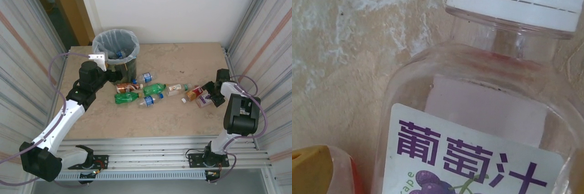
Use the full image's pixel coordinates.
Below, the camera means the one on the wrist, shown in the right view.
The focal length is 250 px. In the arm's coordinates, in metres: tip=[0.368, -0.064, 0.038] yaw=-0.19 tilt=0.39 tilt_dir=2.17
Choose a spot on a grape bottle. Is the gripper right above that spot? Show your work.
Grape bottle: at (486, 126)
Going straight down, the gripper lands at: (449, 157)
Offset right in the image ~ 0.016 m
Offset up in the image ~ 0.022 m
Image right, in the arm's axes = (cos(yaw), sin(yaw)) = (cos(-0.19), sin(-0.19)) = (0.982, -0.189)
Image up, in the arm's axes = (-sin(yaw), cos(yaw)) = (0.189, 0.982)
Move = offset right * image right + offset up * image up = 0.016 * (0.982, -0.189) + 0.022 * (0.189, 0.982) = (0.020, 0.019) m
Goal = tip + move = (0.368, -0.064) + (0.020, 0.019) = (0.388, -0.045) m
Length of the move = sqrt(0.020**2 + 0.019**2) = 0.028 m
Lined up (within 0.02 m)? 0.028 >= 0.02, so no
